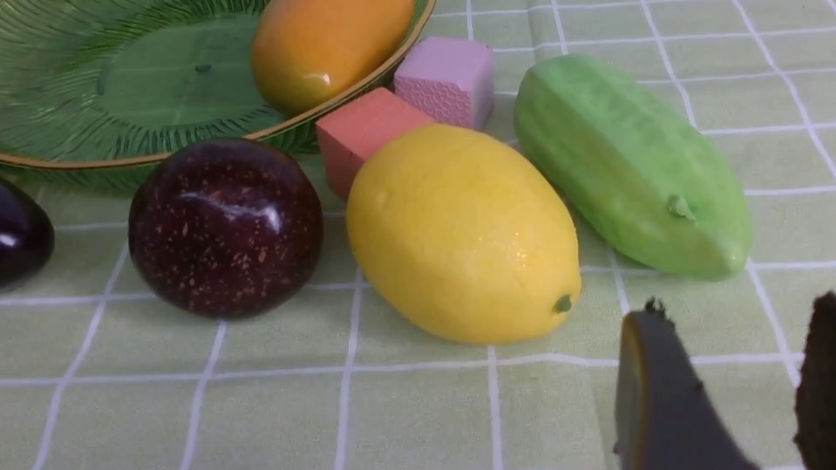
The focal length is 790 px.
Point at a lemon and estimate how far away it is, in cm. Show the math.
Position in the image: (465, 232)
Opposite edges: (376, 149), (555, 329)
Size in the image = sqrt((555 - 376)^2 + (329 - 149)^2) = 254 px
Real size ≈ 8.8 cm
Depth = focal length * real size / size in the image = 790 * 8.8 / 254 = 27.4 cm
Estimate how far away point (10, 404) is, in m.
0.276
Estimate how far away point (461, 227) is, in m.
0.254
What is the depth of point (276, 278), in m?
0.282
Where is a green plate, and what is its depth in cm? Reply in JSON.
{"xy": [27, 68], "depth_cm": 41.5}
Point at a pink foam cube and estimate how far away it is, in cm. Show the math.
Position in the image: (447, 80)
Opposite edges: (398, 67), (493, 89)
Size in the image = sqrt((493 - 398)^2 + (89 - 67)^2) = 98 px
Real size ≈ 4.7 cm
Depth = focal length * real size / size in the image = 790 * 4.7 / 98 = 37.9 cm
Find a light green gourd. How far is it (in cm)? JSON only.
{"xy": [628, 164], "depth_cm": 28.9}
